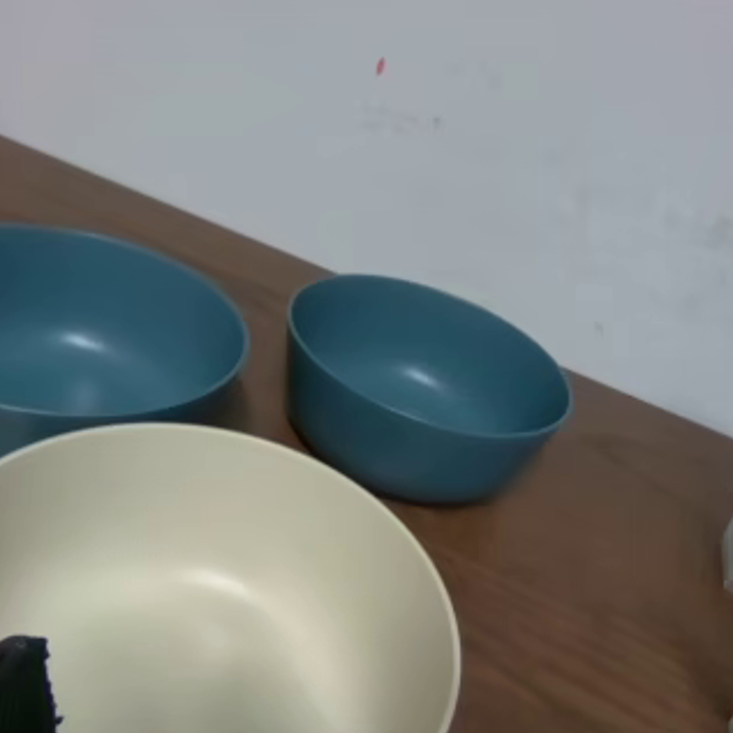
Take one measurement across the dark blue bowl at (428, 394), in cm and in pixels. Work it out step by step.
True size: about 13.5 cm
Opposite edges: (290, 343), (539, 443)
Size in pixels = sqrt((539 - 290)^2 + (443 - 343)^2) = 268 px
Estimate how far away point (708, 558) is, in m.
0.456
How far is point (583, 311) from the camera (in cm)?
60.4
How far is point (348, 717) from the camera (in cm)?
26.8
